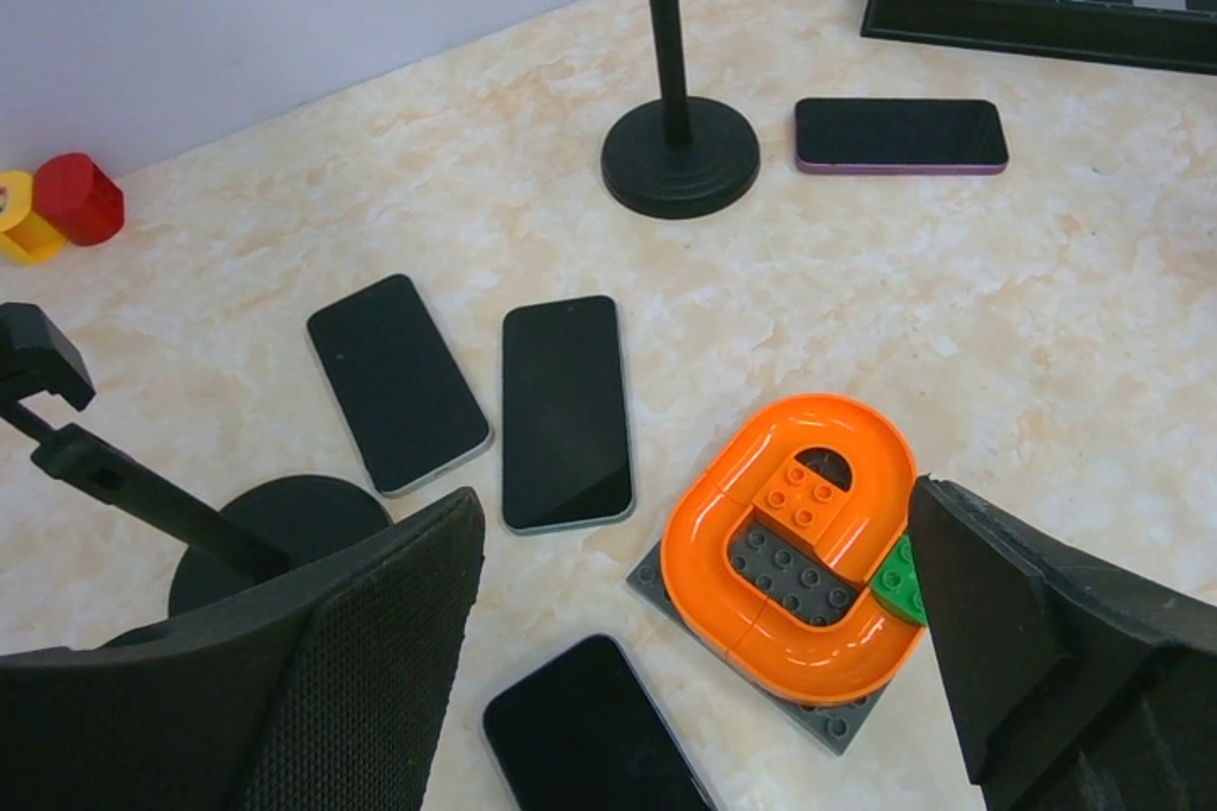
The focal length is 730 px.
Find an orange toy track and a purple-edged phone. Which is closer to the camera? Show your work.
Orange toy track: pixel (820, 666), depth ~ 32.0 cm
Purple-edged phone: pixel (864, 136), depth ~ 51.6 cm
Compare the depths: 32.0 < 51.6
Closer to the camera: orange toy track
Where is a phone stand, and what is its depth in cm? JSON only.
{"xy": [680, 147], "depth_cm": 50.4}
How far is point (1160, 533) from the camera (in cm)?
36.8
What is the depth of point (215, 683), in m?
0.063
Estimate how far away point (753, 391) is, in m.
0.423
